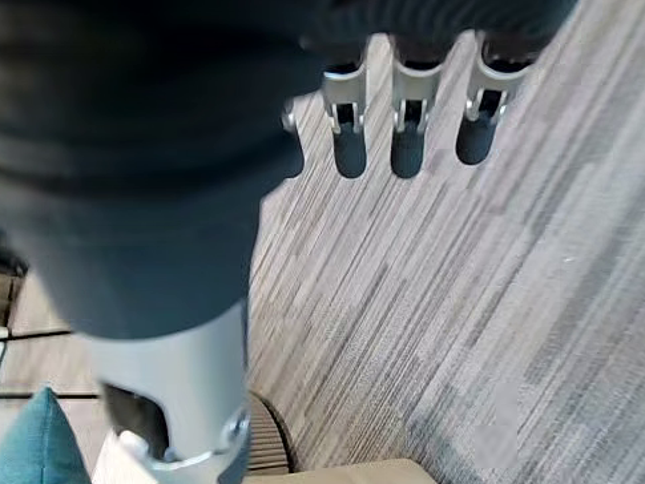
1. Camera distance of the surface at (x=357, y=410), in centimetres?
roughly 81.3 centimetres
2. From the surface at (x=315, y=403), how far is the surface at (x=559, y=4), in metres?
roughly 0.918 metres
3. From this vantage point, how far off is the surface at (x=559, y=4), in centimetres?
roughly 6.5 centimetres
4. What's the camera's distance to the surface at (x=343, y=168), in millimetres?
roughly 183 millimetres
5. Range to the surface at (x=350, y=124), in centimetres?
roughly 15.4 centimetres
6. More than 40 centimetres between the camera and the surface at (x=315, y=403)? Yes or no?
yes
